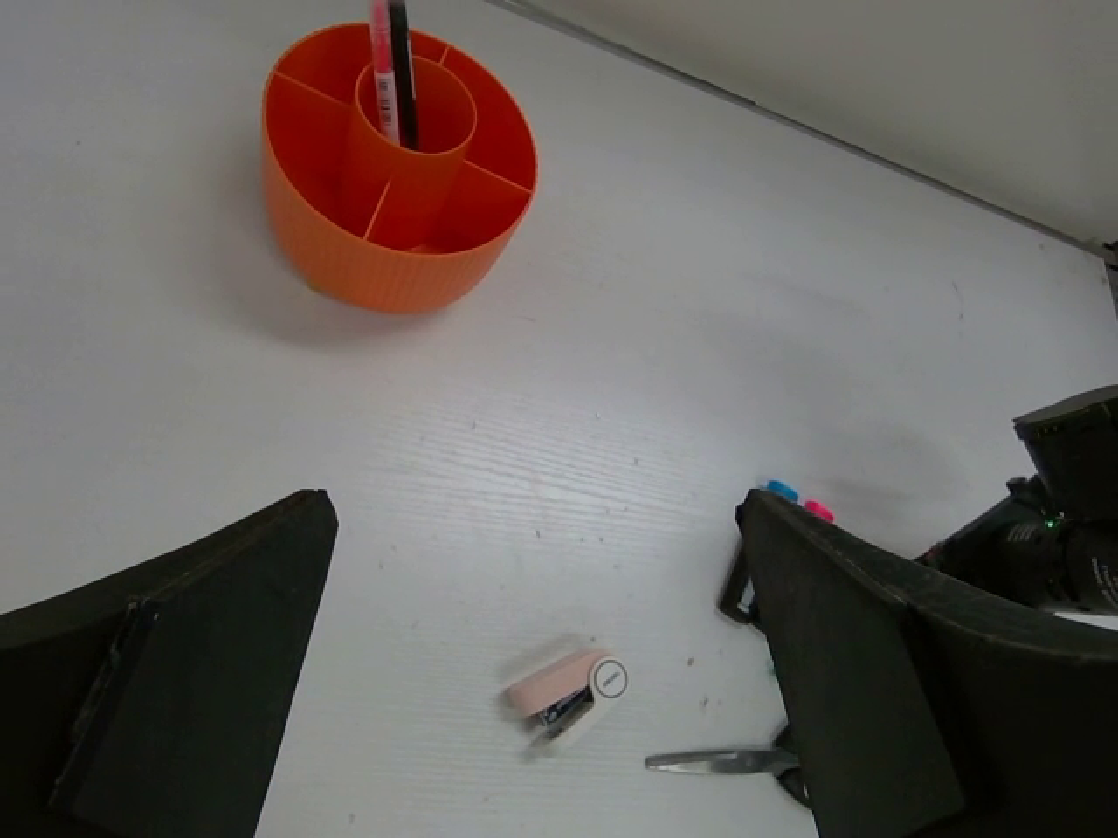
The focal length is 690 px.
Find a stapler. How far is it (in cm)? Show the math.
Pixel: (568, 697)
Endpoints: (534, 719), (625, 670)
Size in pixels = sqrt((625 - 534)**2 + (719 - 670)**2) = 103 px
Actual size ~ 5.9 cm
Distance from the camera = focal length * actual size / size in pixels = 690 * 5.9 / 103 = 39.5 cm
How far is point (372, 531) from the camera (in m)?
0.392
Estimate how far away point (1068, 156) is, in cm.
68.7
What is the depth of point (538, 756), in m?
0.389
